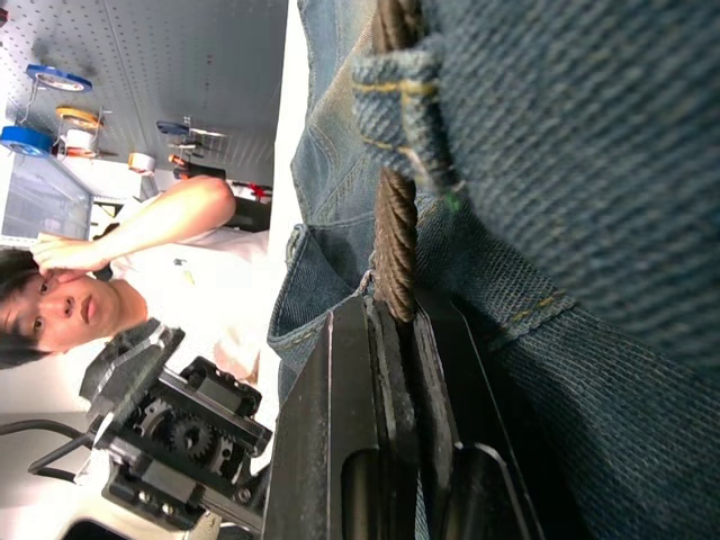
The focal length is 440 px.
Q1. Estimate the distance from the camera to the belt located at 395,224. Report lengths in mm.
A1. Depth: 80 millimetres.

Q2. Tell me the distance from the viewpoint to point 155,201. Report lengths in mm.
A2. Its depth is about 811 millimetres.

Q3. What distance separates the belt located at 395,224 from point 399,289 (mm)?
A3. Somewhere around 12 millimetres.

